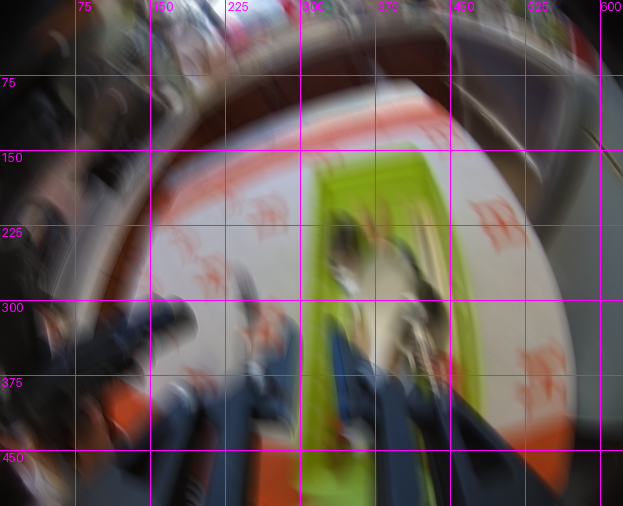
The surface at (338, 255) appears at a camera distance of 20.1 cm.
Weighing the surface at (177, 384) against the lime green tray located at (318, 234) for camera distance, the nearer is the lime green tray located at (318, 234).
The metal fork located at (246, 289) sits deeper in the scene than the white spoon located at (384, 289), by 10.2 cm.
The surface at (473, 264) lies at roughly 17.7 cm from the camera.
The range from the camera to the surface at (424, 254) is 19.5 cm.
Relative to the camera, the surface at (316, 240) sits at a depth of 20.4 cm.
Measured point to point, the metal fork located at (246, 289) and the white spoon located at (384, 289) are 16.4 cm apart.
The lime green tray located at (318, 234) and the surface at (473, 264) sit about 14.5 cm from each other.
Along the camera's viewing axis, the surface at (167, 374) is 25.9 cm out.
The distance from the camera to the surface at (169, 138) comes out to 62.8 cm.
